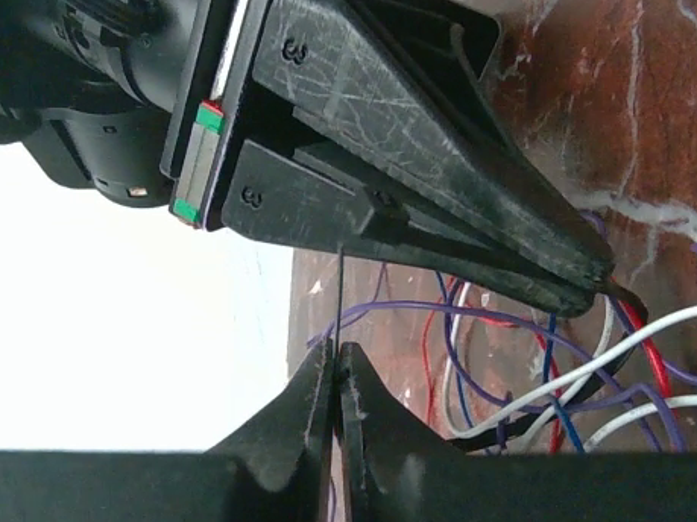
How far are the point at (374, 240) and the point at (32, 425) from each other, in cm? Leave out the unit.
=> 62.7
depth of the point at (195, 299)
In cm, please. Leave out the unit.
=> 68.3
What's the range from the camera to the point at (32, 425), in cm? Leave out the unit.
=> 61.6
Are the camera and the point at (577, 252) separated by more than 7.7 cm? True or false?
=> true
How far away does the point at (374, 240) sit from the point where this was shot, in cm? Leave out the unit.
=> 12.1
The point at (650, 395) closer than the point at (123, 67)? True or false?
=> true
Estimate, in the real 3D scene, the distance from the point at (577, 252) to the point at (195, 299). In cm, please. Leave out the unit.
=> 61.9
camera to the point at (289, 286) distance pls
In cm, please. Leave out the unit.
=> 71.0
